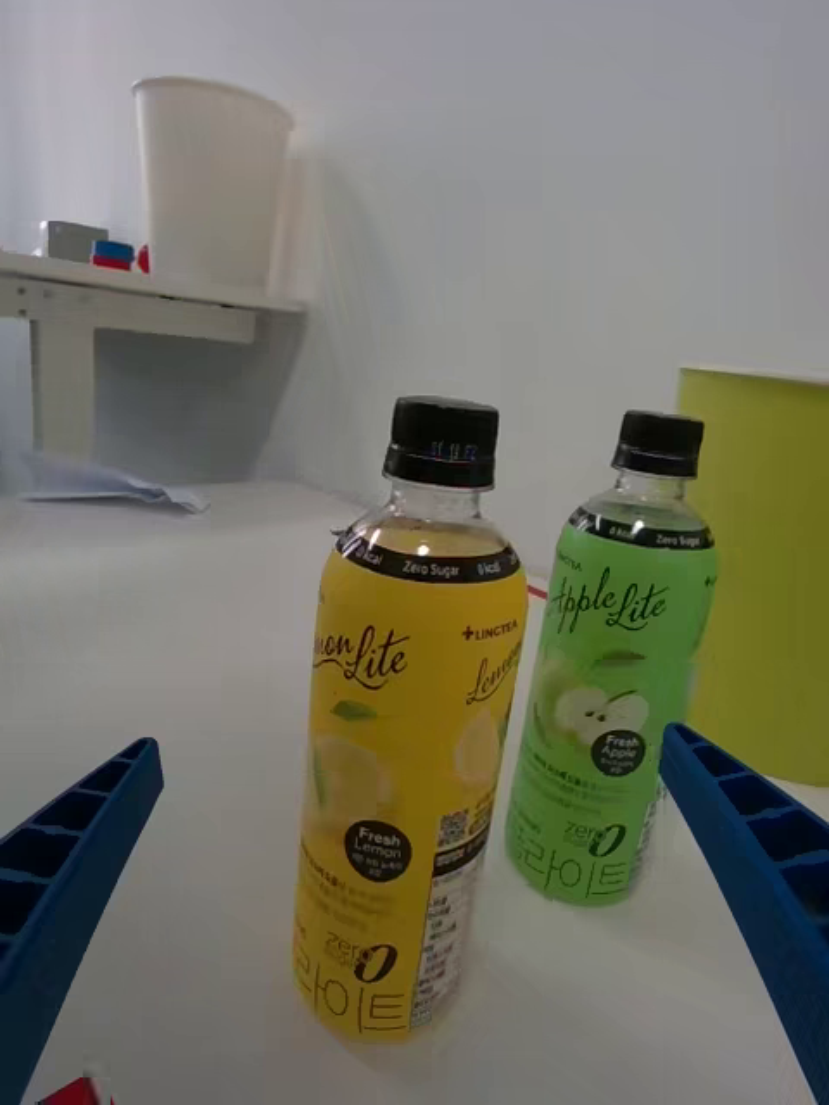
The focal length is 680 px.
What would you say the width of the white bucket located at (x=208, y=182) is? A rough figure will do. 19 cm
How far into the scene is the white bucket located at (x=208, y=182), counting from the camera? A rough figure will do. 88 cm
